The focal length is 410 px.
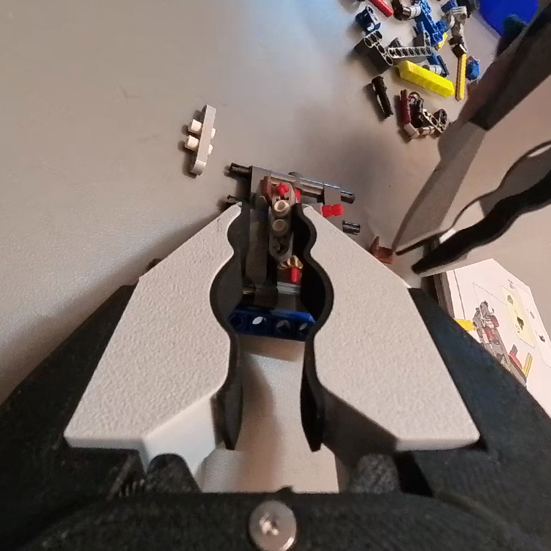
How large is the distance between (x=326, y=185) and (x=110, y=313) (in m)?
0.11

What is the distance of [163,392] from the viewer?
0.07 metres

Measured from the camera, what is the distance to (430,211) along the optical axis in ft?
0.57

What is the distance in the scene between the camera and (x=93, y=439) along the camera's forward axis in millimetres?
65

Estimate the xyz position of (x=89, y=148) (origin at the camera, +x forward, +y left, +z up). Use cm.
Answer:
(13.4, 6.3, 4.4)

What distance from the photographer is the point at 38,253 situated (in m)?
0.12

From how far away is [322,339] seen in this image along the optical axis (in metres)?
0.08

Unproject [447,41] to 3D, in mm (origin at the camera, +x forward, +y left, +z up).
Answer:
(313, -139, 190)

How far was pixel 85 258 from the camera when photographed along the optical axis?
12.6 cm

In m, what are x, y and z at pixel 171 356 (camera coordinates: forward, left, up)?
(0.078, 0.020, -0.015)

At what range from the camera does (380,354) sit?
79mm

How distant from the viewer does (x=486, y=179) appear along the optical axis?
16.3cm

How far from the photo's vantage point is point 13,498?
5.8cm

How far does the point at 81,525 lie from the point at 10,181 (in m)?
0.10
